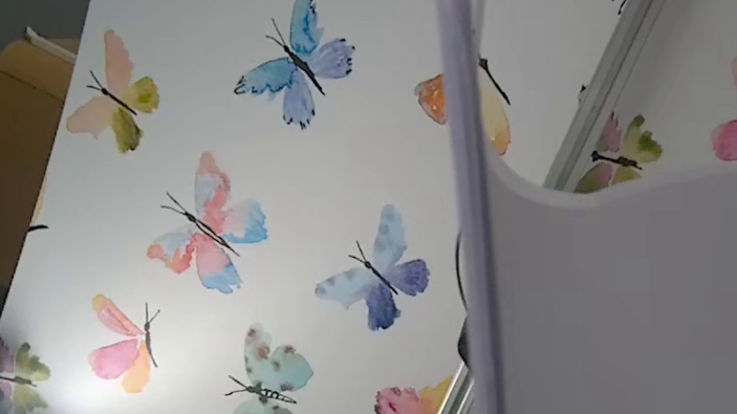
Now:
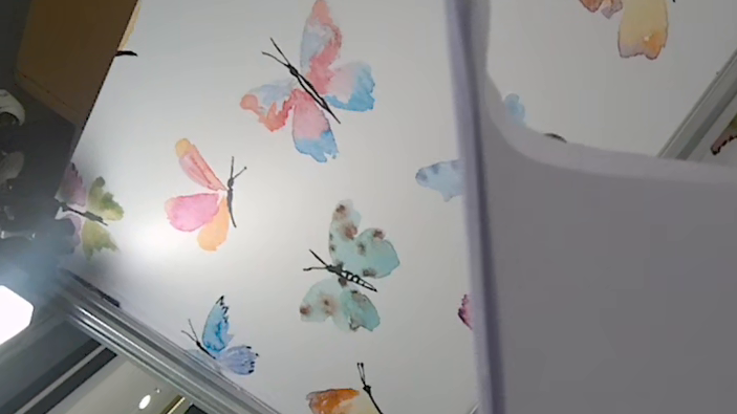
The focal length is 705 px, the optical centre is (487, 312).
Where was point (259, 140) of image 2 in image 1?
[168, 284]
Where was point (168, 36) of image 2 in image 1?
[74, 206]
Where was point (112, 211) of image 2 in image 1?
[39, 372]
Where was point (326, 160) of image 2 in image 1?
[232, 291]
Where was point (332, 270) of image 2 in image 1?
[252, 391]
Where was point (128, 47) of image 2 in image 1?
[39, 222]
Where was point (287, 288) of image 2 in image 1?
out of view
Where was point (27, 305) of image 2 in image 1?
out of view
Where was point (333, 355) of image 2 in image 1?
out of view
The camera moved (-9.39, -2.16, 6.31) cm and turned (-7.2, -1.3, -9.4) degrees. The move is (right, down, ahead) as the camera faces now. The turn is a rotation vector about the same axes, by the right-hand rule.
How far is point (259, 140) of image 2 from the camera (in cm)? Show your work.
Match in image 1: (168, 284)
Lens distortion: small, but non-square pixels can throw off triangulation
Estimated depth ~ 78.0 cm
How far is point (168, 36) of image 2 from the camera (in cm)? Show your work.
Match in image 1: (74, 206)
Lens distortion: small, but non-square pixels can throw off triangulation
Estimated depth ~ 75.0 cm
